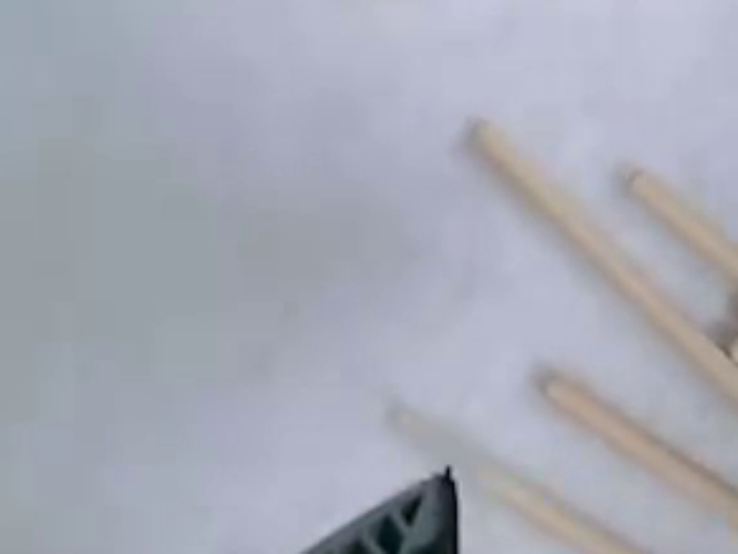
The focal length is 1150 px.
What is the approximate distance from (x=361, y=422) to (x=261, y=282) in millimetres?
33

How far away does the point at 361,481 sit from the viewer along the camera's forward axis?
0.692 ft

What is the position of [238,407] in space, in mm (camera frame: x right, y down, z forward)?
(-24, 24, 218)

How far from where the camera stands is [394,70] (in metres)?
0.23

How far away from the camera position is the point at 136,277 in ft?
0.74

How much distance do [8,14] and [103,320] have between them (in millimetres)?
66

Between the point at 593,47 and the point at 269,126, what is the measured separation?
6.4cm

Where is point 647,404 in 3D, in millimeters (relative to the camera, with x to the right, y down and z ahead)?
(50, 23, 203)

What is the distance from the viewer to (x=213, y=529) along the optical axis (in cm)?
21.5

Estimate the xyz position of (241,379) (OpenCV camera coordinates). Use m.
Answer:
(-0.023, 0.019, 0.219)

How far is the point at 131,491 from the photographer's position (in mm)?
219

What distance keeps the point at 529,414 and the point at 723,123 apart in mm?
66

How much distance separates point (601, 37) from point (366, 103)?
0.05 metres

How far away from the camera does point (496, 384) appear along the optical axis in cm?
20.9

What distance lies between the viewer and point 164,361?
0.731 ft

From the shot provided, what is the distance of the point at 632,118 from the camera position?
21.4 centimetres

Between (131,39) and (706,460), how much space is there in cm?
13.8

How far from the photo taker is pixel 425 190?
0.22 m
